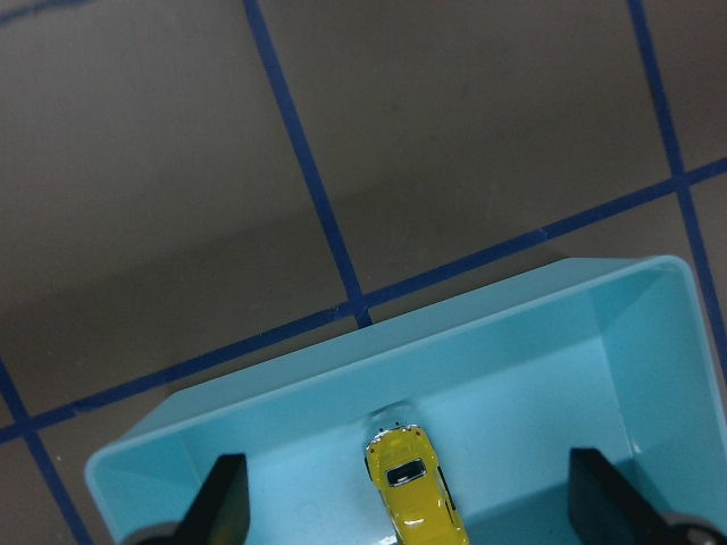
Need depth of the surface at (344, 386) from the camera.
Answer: Estimated at 36.1 cm.
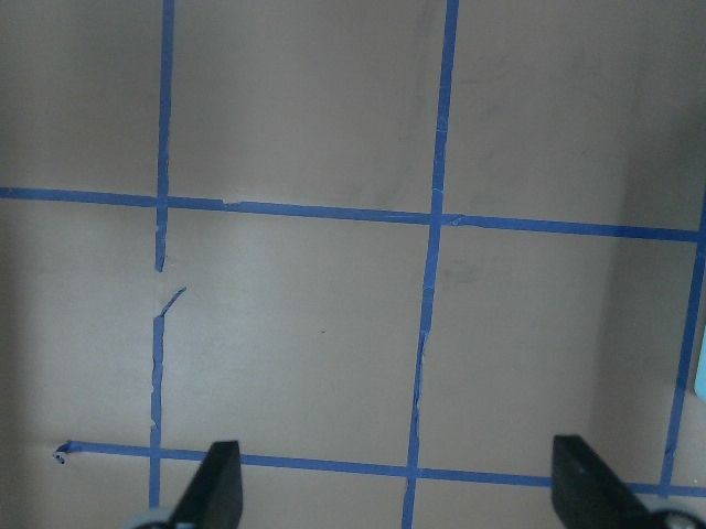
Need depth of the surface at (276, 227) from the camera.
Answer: Estimated at 45.9 cm.
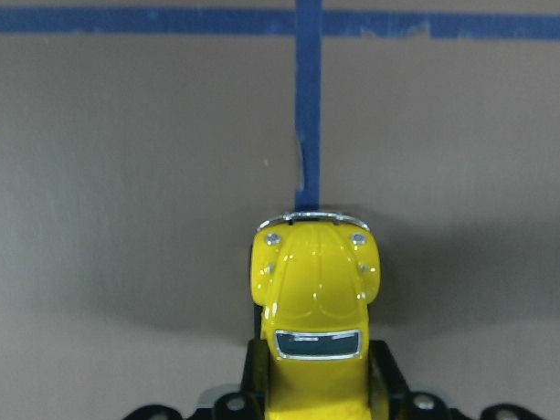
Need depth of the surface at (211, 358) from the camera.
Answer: Estimated at 16.9 cm.
